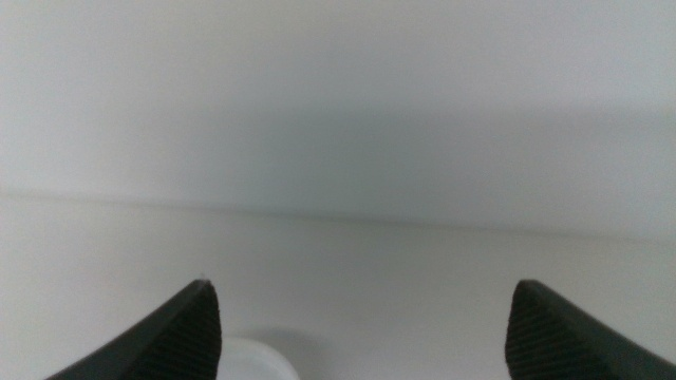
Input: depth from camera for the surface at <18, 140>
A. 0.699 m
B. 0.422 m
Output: A
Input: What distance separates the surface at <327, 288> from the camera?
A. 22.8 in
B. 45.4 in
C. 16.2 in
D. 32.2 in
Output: A
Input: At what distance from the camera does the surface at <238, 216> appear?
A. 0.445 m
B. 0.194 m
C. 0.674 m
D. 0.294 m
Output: C
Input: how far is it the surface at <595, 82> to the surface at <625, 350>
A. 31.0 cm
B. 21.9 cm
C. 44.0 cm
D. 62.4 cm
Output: C
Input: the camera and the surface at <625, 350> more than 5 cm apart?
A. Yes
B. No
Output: A
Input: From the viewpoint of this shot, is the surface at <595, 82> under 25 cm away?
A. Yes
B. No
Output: B
